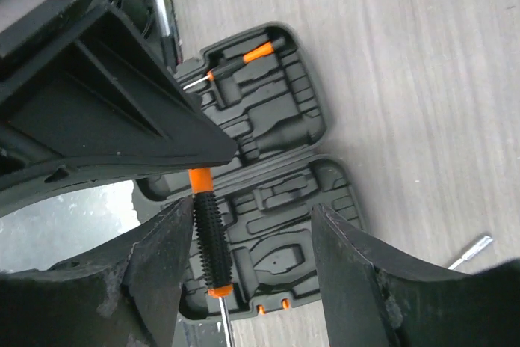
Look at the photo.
The remaining forward travel before the fingers are even with the case at [266, 105] is 0.209 m.
From the lens, the larger screwdriver at [208, 225] is about 0.141 m away.
The lateral move that lines the hand up with the larger screwdriver at [208, 225] is 0.018 m left.
